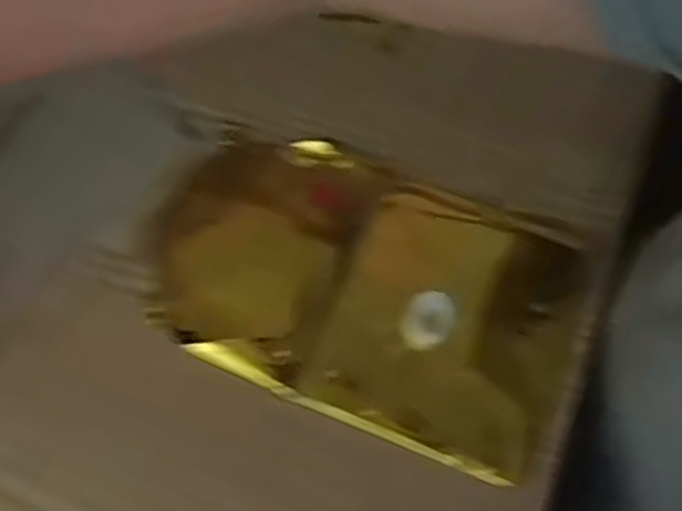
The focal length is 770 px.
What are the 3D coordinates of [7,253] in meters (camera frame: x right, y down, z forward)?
(-0.195, -0.001, 0.447)

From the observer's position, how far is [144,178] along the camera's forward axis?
0.469m

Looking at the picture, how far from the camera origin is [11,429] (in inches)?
16.25

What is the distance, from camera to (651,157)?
1.491 feet

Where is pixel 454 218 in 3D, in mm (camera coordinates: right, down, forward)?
(65, -21, 442)

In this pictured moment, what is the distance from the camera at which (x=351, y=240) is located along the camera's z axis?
442mm

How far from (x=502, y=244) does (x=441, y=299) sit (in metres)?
0.047

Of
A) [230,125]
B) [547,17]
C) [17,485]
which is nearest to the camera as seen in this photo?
[547,17]

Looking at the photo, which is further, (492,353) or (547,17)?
(492,353)

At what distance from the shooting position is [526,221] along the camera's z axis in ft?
1.458

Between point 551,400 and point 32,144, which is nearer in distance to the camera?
point 551,400

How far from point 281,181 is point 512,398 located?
177mm

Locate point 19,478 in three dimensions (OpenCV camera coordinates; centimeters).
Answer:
(-17.2, 11.9, 41.0)

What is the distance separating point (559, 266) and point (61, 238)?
290mm

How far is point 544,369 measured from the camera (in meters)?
0.420

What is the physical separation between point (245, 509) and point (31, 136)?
0.256m

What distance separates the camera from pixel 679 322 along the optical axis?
307 mm

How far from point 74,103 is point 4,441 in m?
0.201

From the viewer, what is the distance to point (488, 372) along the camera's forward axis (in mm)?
415

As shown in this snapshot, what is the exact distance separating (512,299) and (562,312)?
0.029m

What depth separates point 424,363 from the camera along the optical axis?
0.418 metres

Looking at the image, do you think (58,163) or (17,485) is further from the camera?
(58,163)

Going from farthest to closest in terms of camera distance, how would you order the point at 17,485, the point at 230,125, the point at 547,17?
the point at 230,125 → the point at 17,485 → the point at 547,17
